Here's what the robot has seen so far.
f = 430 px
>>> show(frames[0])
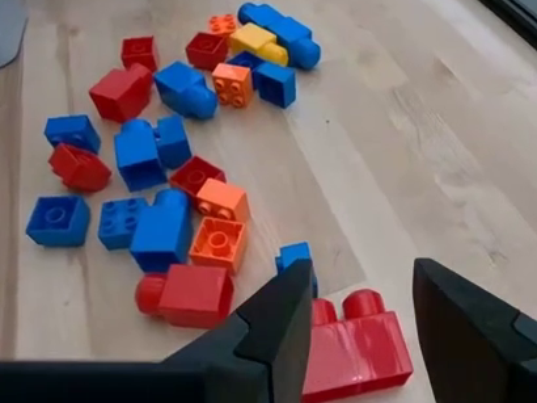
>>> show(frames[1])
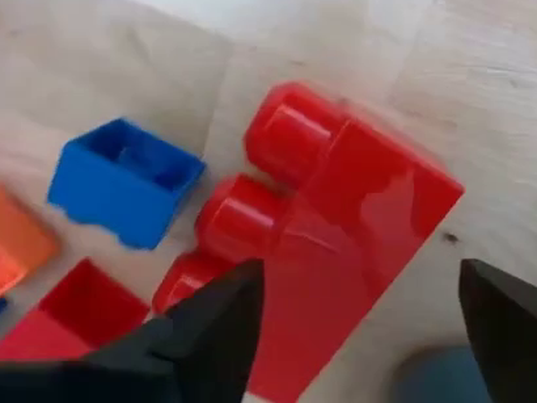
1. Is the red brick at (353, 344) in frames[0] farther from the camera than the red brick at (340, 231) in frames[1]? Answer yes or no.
Yes.
